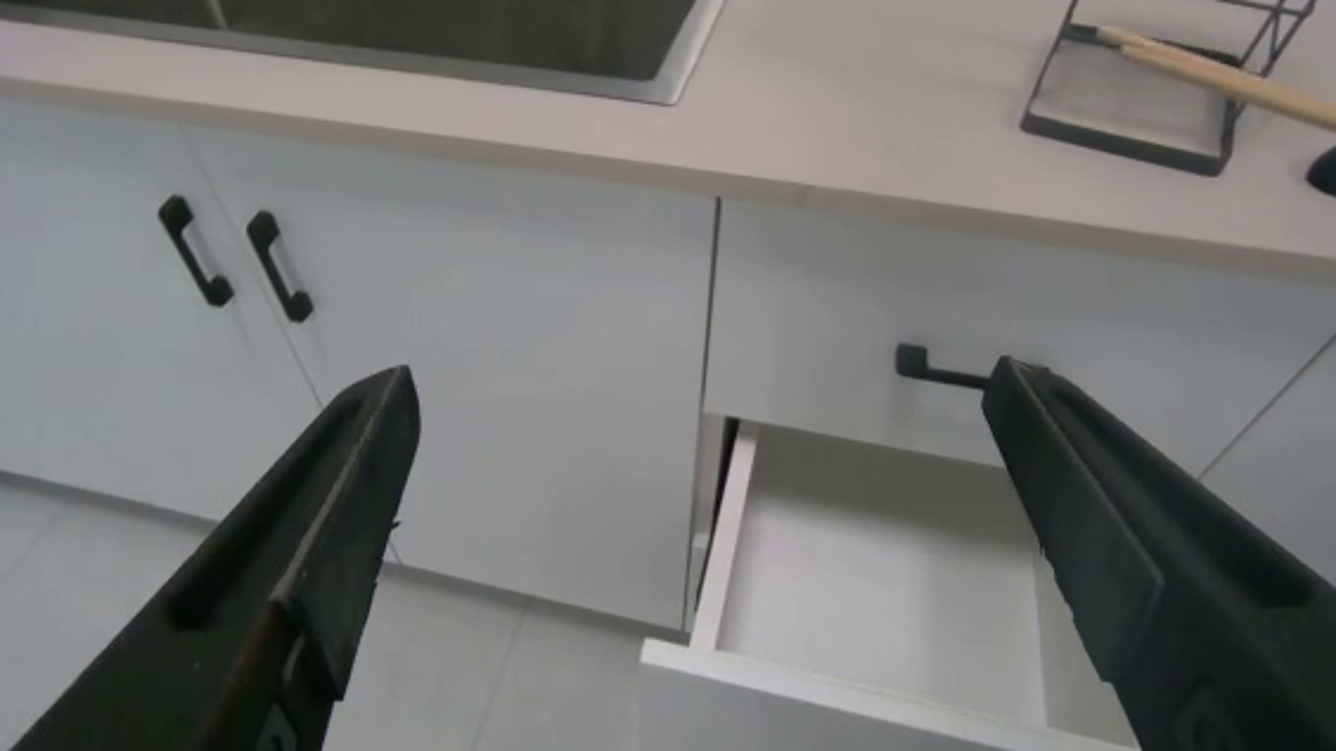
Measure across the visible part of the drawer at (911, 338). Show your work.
True size ≈ 33.6 cm
Edges: (715, 309), (1274, 393)
Size in pixels = sqrt((1274 - 715)^2 + (393 - 309)^2) = 565 px
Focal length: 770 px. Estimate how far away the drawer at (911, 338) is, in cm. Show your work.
Distance = focal length * true size / size in pixels = 770 * 33.6 / 565 = 45.8 cm
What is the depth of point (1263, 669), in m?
0.071
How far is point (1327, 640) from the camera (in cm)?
7.2
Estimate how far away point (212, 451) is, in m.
0.827
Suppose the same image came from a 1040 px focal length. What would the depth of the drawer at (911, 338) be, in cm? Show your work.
Distance = focal length * true size / size in pixels = 1040 * 33.6 / 565 = 61.8 cm
